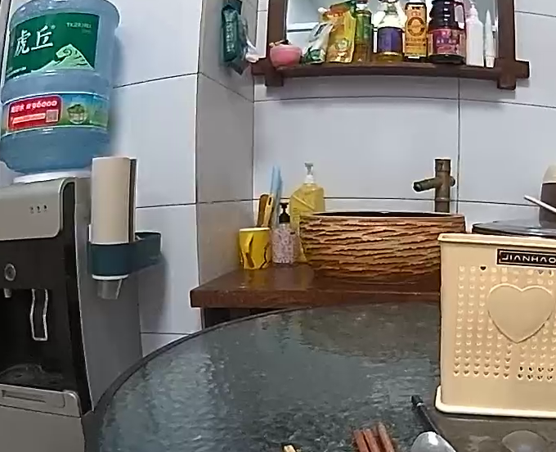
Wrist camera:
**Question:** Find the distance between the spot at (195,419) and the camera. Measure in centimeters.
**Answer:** 42.3 cm

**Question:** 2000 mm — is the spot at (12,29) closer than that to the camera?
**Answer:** yes

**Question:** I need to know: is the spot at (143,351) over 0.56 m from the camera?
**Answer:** yes

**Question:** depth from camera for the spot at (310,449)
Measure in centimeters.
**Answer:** 35.5 cm

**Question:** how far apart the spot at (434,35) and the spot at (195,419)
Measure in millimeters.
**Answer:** 1174 mm

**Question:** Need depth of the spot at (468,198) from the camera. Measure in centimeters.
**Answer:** 135.0 cm

